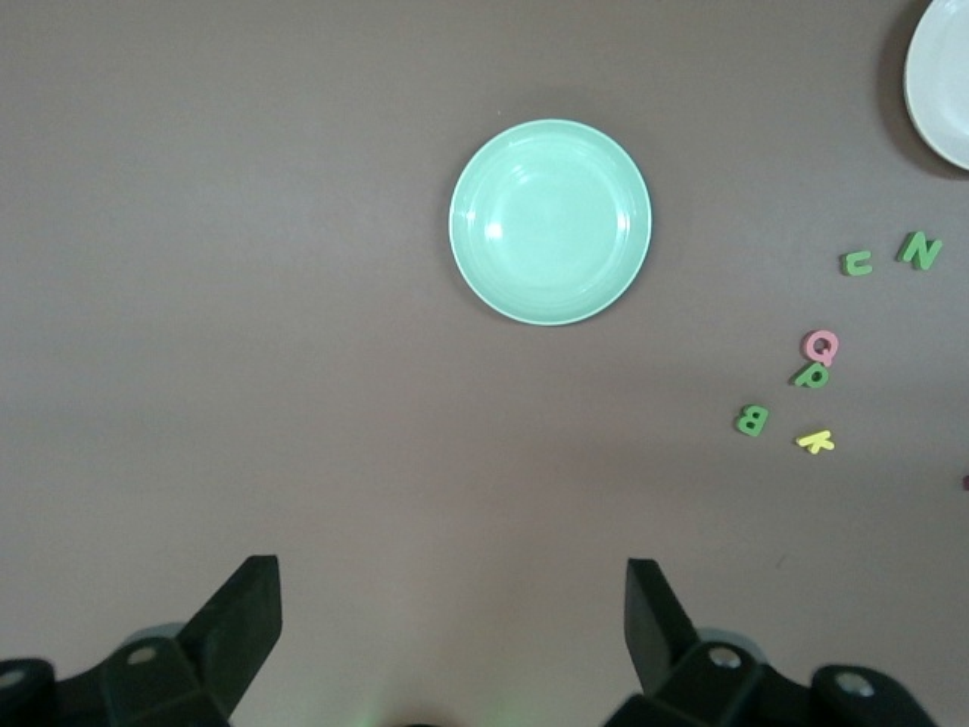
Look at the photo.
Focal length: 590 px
To fit around the green plate at <550, 203>, the fingers should spread 19.9 centimeters.
The distance between the camera and the white plate at <936, 64> comes out to 56.4 centimeters.
The green P-like letter at <751, 420> sits 62.3 centimeters from the camera.
